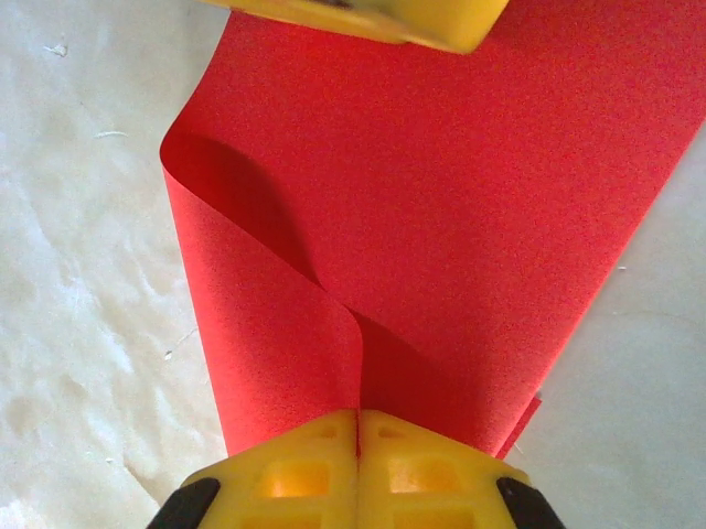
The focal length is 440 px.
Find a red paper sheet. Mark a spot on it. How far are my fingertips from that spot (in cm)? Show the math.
Where the fingertips would meet: pixel (356, 433), depth ~ 9.3 cm
Red paper sheet: pixel (405, 219), depth ~ 8.8 cm
Forward = object depth - fingertip depth = 8.8 - 9.3 = -0.5 cm
Right of the fingertips ~ 1.0 cm
Down from the fingertips ~ -4.5 cm
Total distance = sqrt(forward**2 + right**2 + down**2) = sqrt((-0.5)**2 + 1.0**2 + (-4.5)**2) = 4.6 cm
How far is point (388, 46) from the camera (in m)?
0.087
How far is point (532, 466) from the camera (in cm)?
8.3
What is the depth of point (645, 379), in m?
0.075
